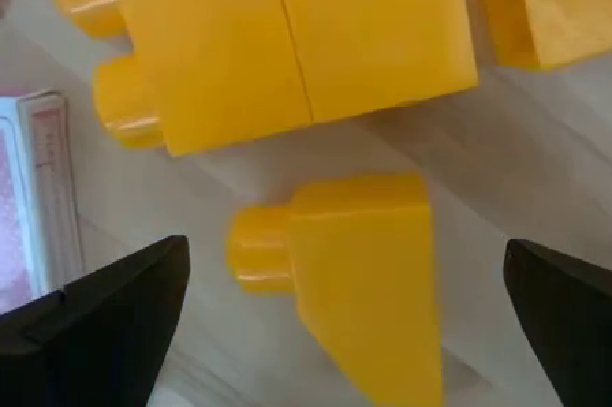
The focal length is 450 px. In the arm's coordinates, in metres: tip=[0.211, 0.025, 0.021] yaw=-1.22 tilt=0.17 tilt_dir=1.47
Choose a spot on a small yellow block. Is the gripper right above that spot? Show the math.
Small yellow block: pixel (347, 272)
Where the gripper would land: (352, 243)
Error right in the image ≈ -0.001 m
Error up in the image ≈ -0.008 m
Image right, in the arm's axes = (cos(yaw), sin(yaw)) = (cos(-1.22), sin(-1.22)) = (0.344, -0.939)
Image up, in the arm's axes = (-sin(yaw), cos(yaw)) = (0.939, 0.344)
Move = error right × image right + error up × image up = -0.001 × (0.344, -0.939) + (-0.008) × (0.939, 0.344) = (-0.008, -0.002) m
New position = tip + move = (0.211, 0.025) + (-0.008, -0.002) = (0.203, 0.023) m
Length of the move = √((-0.008)² + (-0.002)²) = 0.008 m
Lined up (within 0.02 m)? 0.008 < 0.02, so yes
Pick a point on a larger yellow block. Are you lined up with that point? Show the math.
Larger yellow block: pixel (267, 33)
Where the gripper would land: (352, 243)
Error right in the image ≈ -0.020 m
Error up in the image ≈ 0.052 m
Image right, in the arm's axes = (cos(yaw), sin(yaw)) = (cos(-1.22), sin(-1.22)) = (0.344, -0.939)
Image up, in the arm's axes = (-sin(yaw), cos(yaw)) = (0.939, 0.344)
Move = error right × image right + error up × image up = -0.020 × (0.344, -0.939) + 0.052 × (0.939, 0.344) = (0.042, 0.037) m
New position = tip + move = (0.211, 0.025) + (0.042, 0.037) = (0.253, 0.062) m
Length of the move = √(0.042² + 0.037²) = 0.056 m
Lined up (within 0.02 m)? 0.056 ≥ 0.02, so no
